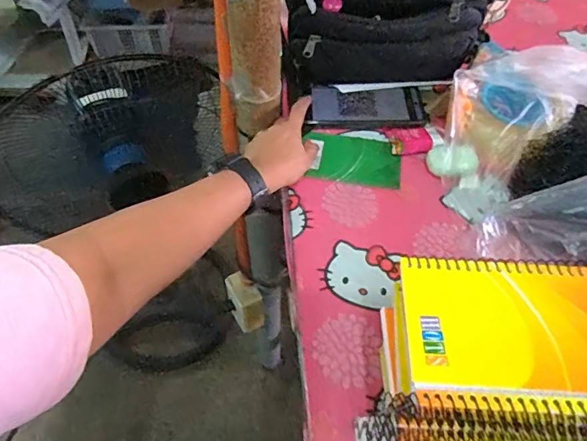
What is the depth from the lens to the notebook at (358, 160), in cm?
58.8
